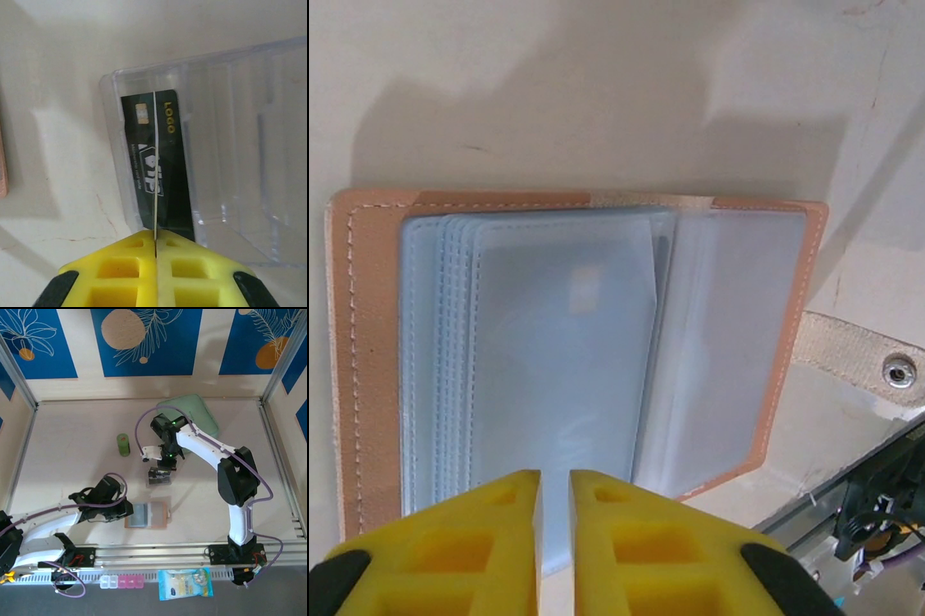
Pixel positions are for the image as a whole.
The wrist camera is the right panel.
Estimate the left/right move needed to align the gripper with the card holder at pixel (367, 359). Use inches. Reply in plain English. Seen from the wrist camera, the card holder at pixel (367, 359) is offset from the fingertips by 1.4 in left.
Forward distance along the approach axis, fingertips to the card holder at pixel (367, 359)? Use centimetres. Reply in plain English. Projected onto the approach axis, the distance from the fingertips to the card holder at pixel (367, 359) comes to 1.1 cm.
